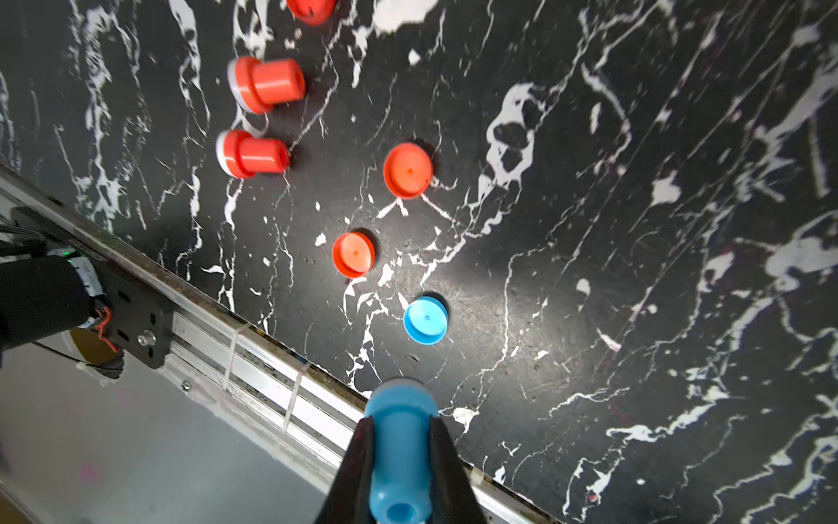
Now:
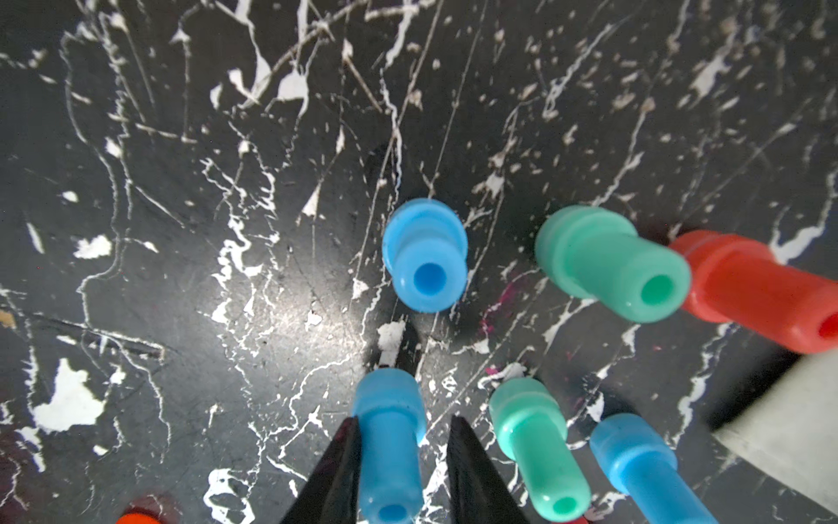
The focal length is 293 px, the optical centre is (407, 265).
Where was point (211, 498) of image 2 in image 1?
[495, 129]
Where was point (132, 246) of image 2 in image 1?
out of view
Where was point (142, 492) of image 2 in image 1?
[430, 117]
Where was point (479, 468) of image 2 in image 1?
on the gripper
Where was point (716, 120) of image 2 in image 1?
out of view
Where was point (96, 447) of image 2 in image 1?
[412, 52]
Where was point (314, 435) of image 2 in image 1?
[652, 29]
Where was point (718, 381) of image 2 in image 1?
out of view
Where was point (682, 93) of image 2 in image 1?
out of view
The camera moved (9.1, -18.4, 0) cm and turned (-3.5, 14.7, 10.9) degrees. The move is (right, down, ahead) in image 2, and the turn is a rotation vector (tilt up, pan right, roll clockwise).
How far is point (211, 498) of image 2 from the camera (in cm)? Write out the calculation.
Match in image 1: (495, 129)
Lens distortion: small, but non-square pixels can throw off triangulation
Depth by eye ≈ 14.6 cm
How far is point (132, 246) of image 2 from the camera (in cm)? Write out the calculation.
Match in image 1: out of view, so can't triangulate
Depth by eye ≈ 10.5 cm
